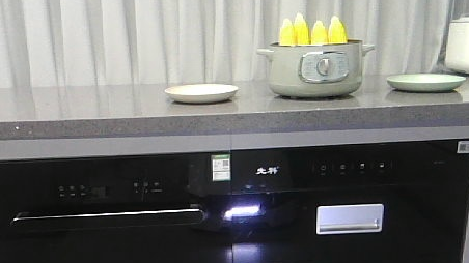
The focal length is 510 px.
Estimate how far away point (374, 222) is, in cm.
129.2
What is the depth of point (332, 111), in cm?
118.3
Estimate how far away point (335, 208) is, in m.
1.275
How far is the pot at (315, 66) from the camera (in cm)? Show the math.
True size ~ 12.2 cm
Opposite edges: (315, 46), (317, 97)
Size in the image = sqrt((317 - 315)**2 + (97 - 46)**2) = 51 px
Depth = focal length * true size / size in the image = 510 * 12.2 / 51 = 122.0 cm
